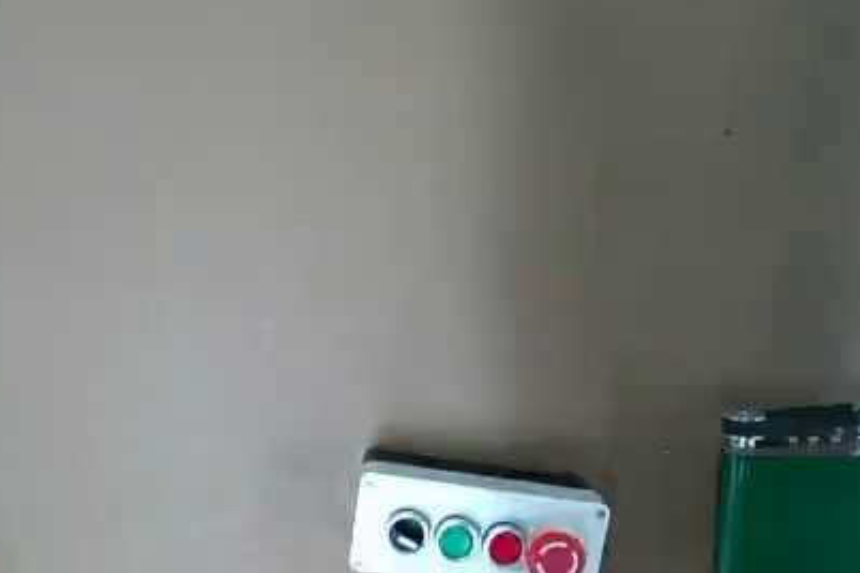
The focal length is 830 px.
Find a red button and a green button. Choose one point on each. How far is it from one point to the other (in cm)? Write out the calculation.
Red button: at (557, 556), depth ~ 54.4 cm
Green button: at (456, 539), depth ~ 55.4 cm
Offset in the image plane ~ 6.6 cm
Depth offset = 55.4 - 54.4 = 1.0 cm
Distance = sqrt(offset in the image plane**2 + depth offset**2) = sqrt(6.6**2 + 1.0**2) = 6.7 cm
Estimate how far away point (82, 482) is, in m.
0.63
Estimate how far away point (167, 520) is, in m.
0.63
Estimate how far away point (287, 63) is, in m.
0.56
